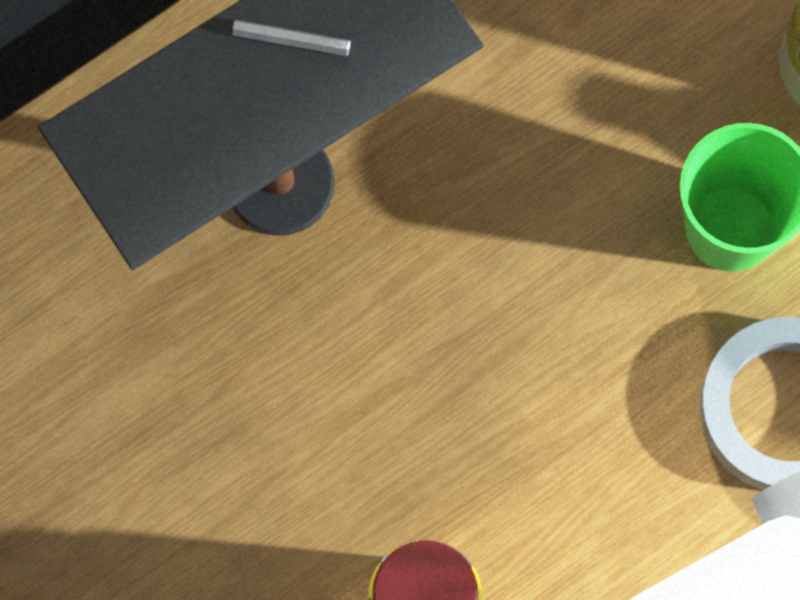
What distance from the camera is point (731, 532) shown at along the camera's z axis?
5.414 ft

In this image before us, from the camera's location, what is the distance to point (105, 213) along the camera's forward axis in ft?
4.892

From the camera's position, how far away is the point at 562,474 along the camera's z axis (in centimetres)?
166.0

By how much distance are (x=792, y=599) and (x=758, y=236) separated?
0.582 meters

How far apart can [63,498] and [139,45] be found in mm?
302

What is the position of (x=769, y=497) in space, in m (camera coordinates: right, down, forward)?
(0.164, 0.087, 1.170)

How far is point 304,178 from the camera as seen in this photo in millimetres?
1699

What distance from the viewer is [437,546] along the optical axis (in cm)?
154.1

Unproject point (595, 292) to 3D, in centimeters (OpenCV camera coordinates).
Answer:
(12.5, -0.5, 168.7)

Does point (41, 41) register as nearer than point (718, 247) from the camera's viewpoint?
No

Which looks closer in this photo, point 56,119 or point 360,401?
point 56,119

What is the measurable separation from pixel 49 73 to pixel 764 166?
1.707 ft

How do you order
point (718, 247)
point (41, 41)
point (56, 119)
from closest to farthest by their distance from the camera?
1. point (56, 119)
2. point (718, 247)
3. point (41, 41)

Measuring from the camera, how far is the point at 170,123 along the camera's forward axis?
1.503m

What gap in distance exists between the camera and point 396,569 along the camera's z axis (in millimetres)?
1538

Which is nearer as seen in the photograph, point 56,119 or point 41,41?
point 56,119

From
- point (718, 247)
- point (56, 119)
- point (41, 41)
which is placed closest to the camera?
point (56, 119)

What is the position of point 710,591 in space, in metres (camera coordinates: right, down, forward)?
(0.132, 0.124, 1.124)

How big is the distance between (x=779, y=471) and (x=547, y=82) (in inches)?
11.69

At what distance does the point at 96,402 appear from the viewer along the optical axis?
5.491 feet

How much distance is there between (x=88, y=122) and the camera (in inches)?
59.20

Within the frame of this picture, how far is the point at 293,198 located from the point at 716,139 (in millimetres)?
275

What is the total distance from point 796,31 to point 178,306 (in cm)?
42.7
